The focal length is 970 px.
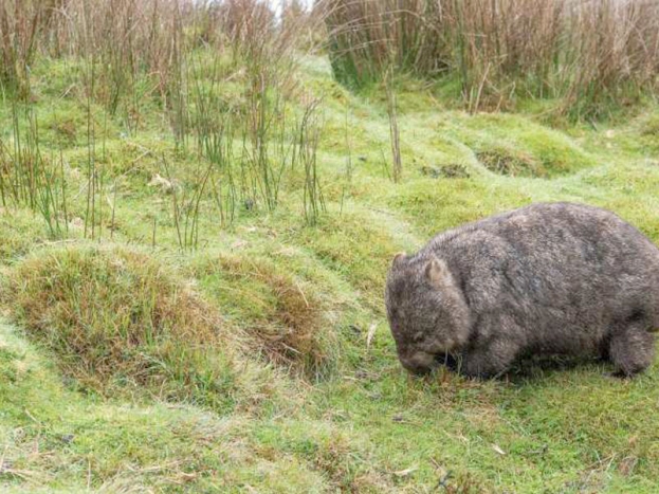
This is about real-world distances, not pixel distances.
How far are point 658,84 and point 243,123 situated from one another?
17.1 feet

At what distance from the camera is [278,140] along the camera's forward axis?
752cm

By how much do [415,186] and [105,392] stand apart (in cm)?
351

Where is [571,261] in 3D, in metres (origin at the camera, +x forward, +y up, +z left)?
(4.92, -0.08, -1.23)

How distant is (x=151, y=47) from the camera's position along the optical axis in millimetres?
7196

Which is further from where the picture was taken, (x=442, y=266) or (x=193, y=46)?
(x=193, y=46)

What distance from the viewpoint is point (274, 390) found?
439cm

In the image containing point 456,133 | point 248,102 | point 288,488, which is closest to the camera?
point 288,488

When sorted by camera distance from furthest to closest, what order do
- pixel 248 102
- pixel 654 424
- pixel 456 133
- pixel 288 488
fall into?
pixel 456 133
pixel 248 102
pixel 654 424
pixel 288 488

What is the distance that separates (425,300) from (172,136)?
2962 millimetres

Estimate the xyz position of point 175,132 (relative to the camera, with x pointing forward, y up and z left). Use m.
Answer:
(6.73, 0.79, 1.06)

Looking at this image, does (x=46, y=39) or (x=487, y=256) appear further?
(x=46, y=39)

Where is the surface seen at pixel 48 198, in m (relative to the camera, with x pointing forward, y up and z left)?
(5.08, 0.25, 1.46)

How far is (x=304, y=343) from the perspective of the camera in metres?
4.86

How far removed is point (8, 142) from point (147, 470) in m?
3.02

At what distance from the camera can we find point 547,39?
962cm

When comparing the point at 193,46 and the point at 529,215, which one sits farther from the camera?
the point at 193,46

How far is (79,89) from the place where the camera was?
717 cm

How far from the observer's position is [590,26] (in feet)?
31.7

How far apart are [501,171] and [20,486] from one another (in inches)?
225

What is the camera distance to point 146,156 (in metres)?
6.55

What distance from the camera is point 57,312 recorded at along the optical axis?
4.32 meters

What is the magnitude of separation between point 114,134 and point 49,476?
3895 millimetres
